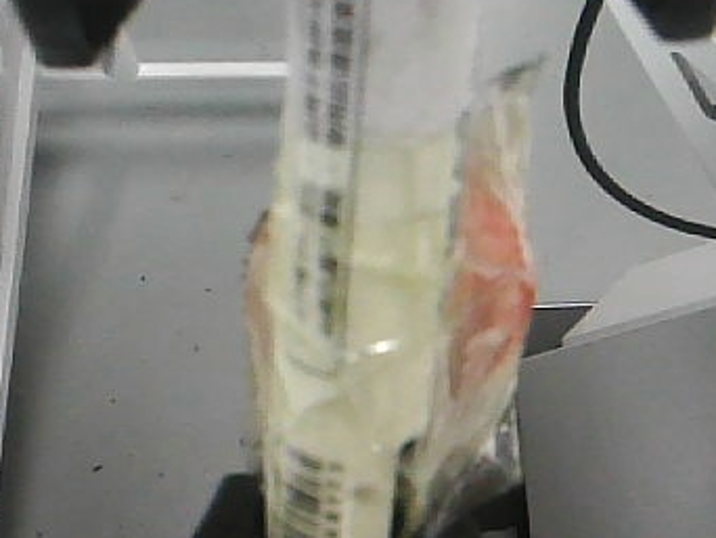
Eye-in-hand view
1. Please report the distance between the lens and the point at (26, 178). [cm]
73.8 centimetres
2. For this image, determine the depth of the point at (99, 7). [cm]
8.6 centimetres
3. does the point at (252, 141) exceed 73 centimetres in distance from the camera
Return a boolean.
true
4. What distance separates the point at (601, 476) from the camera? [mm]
755 millimetres
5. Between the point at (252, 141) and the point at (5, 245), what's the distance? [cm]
49.3 centimetres
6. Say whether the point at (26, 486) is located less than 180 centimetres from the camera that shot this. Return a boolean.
true
